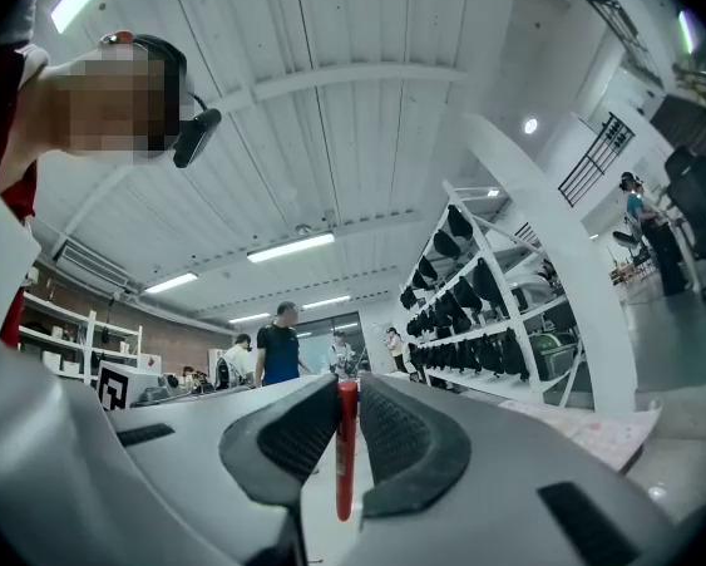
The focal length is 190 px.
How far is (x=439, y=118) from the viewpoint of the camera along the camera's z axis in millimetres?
1478

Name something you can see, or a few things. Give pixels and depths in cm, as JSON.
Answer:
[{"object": "marker", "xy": [344, 444], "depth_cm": 10.2}]

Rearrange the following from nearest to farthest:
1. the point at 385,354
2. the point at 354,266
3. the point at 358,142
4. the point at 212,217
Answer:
the point at 358,142 → the point at 212,217 → the point at 354,266 → the point at 385,354

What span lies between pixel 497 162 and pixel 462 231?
744 mm

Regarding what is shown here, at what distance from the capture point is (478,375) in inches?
55.17

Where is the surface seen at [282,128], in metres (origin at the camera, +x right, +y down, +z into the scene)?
(-0.622, -1.385, 1.351)

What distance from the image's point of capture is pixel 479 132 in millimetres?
1179

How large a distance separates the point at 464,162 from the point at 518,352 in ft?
7.576

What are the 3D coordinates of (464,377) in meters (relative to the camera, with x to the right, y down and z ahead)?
(1.052, 0.886, 1.538)

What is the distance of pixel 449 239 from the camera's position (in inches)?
51.29

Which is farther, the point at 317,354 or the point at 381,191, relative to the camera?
the point at 317,354

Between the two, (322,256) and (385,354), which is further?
(385,354)

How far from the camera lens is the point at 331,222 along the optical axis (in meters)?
2.680

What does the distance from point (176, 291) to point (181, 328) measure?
3.669 ft

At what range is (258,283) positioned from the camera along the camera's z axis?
381.5 cm

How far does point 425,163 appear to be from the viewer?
2006mm

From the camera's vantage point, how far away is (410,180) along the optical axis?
2.213 meters

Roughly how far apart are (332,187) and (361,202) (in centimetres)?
48.7
